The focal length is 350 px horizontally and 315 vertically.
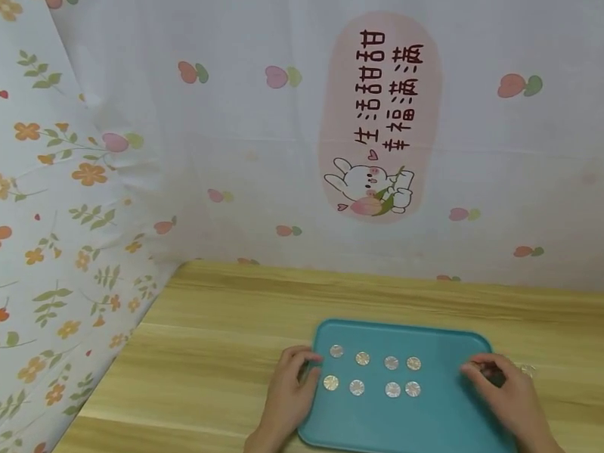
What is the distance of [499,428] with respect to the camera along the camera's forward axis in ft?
1.650

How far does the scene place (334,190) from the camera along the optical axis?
603 millimetres

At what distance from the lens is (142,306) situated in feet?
2.361

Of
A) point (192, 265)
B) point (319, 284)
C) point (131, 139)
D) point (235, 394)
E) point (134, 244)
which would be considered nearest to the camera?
point (131, 139)

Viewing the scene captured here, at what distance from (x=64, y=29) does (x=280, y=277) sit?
553mm

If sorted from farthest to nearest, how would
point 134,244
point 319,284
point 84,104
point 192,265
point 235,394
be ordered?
point 192,265, point 319,284, point 134,244, point 235,394, point 84,104

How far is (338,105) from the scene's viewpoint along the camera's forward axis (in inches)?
19.01

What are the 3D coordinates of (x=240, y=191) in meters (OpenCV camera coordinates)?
(-0.108, -0.070, 0.640)

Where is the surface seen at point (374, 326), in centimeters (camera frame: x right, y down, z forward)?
(13.3, 20.0, 64.2)

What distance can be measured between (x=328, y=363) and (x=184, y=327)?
0.276 m

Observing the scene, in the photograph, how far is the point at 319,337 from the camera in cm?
64.0

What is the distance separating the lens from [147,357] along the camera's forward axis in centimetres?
64.8

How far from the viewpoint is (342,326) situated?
0.648 meters

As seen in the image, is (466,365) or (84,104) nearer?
(84,104)

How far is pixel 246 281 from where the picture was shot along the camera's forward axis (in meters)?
0.766

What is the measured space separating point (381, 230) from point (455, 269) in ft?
0.626

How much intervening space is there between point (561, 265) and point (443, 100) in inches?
17.39

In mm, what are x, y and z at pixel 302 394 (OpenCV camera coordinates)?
(3, 268, 530)

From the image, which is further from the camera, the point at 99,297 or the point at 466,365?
the point at 99,297

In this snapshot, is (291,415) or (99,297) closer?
(291,415)

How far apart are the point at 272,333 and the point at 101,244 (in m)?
0.329

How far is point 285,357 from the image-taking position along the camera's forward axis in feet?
1.894

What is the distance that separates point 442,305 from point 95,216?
2.040 feet
